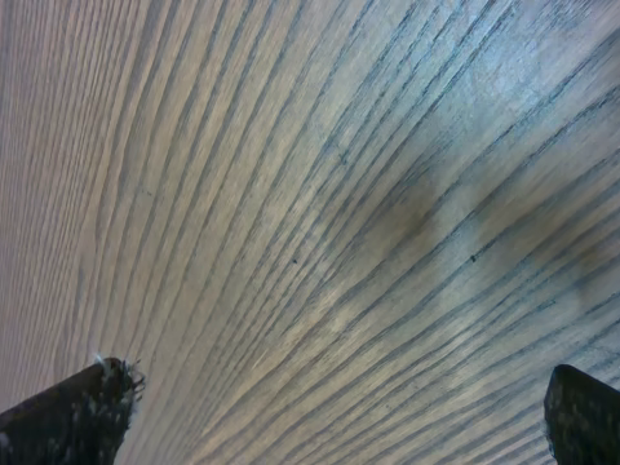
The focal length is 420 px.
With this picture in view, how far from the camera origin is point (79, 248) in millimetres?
251

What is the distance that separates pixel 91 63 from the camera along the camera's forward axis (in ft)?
0.638

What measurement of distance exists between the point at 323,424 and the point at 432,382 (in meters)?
0.063

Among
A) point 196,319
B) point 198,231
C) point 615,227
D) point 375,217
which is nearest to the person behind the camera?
point 615,227

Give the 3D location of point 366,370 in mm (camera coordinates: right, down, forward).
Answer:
(23, 55, 167)

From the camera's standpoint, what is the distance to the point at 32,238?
0.277 m

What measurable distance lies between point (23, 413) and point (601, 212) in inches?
5.27

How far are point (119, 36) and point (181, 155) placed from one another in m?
0.054

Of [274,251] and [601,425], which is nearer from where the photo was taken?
[601,425]

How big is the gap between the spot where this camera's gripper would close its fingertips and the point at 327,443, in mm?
118

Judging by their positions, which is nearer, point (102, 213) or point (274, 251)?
point (274, 251)

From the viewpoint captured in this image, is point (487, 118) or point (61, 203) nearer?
point (487, 118)

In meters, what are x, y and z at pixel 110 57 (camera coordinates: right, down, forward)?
(-0.085, -0.075, 0.186)

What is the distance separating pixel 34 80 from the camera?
221 mm

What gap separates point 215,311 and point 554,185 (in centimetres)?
15.6

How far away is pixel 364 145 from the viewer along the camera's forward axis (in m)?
0.136

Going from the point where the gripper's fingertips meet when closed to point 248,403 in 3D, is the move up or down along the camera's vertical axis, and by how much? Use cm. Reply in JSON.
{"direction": "down", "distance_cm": 5.2}

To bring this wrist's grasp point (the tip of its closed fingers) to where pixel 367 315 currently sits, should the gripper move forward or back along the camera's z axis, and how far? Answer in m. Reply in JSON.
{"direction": "forward", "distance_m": 0.063}

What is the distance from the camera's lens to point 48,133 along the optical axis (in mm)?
230

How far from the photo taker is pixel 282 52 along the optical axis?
0.141 m

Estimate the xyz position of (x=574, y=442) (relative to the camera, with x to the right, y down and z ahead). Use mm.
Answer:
(53, 42, 80)

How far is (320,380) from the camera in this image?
18.3 centimetres

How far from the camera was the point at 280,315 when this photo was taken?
0.597ft

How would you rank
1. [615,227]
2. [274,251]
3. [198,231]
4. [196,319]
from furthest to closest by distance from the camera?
[196,319]
[198,231]
[274,251]
[615,227]

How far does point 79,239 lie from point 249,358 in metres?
0.125

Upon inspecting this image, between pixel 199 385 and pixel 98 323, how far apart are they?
0.083 metres

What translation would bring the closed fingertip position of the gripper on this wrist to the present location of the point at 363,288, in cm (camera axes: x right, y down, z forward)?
(1.2, -1.4, 6.0)
